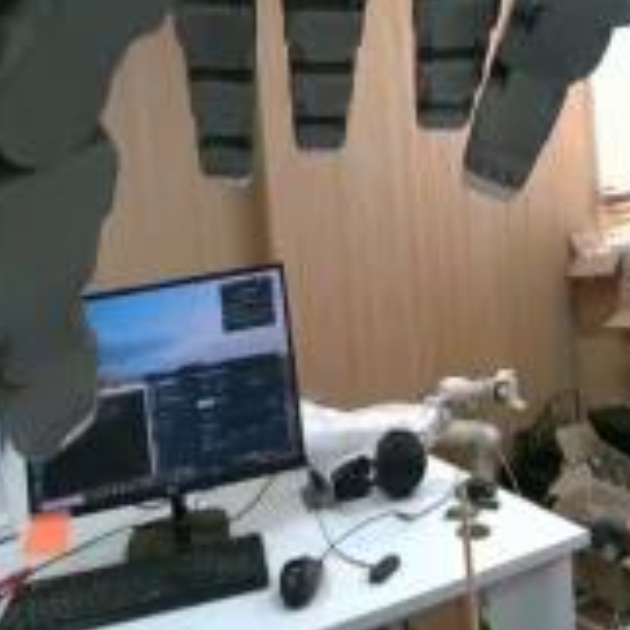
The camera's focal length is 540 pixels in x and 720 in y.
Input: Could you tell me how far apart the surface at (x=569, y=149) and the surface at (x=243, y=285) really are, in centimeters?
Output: 291.6 cm
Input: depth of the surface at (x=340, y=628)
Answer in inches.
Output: 29.6 in
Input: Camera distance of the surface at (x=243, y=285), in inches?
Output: 43.5 in
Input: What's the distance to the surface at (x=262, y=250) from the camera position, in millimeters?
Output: 2807 mm
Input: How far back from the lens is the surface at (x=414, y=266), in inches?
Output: 115.8 in
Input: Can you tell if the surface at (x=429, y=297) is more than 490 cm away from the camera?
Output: nope
